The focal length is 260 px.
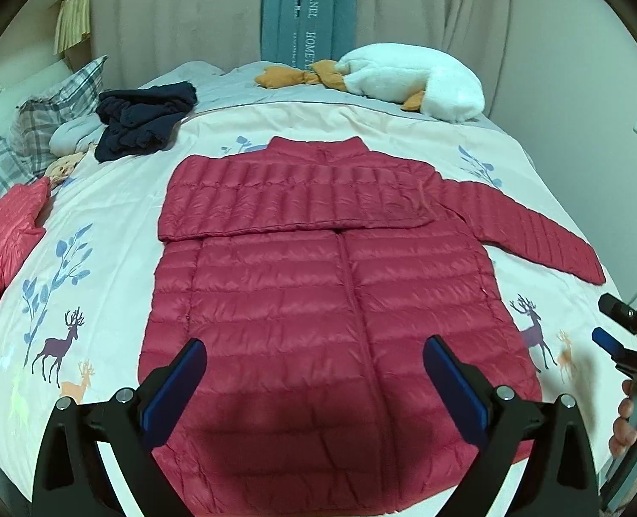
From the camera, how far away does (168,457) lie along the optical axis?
0.13 meters

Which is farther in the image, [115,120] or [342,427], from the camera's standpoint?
[115,120]

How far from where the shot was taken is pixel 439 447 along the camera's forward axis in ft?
0.46

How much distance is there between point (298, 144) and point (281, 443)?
46.2 centimetres

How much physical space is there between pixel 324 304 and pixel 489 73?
159.9cm

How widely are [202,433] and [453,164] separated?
2.173 ft

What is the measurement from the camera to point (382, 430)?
15.2 cm

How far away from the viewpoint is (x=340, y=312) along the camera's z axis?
9.10 inches

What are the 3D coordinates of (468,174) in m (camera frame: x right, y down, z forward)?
(0.335, -0.190, 0.495)

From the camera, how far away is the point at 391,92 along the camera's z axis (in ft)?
2.14

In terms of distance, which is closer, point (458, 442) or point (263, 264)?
point (458, 442)

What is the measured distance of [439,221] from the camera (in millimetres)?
341

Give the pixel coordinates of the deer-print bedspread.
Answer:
(86, 286)

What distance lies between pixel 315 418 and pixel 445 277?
0.675 ft

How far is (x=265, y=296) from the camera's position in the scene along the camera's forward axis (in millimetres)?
246

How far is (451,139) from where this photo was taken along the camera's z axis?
0.60 metres

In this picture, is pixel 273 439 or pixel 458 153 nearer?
pixel 273 439

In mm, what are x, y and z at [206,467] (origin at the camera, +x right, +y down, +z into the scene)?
(-82, 152, 132)
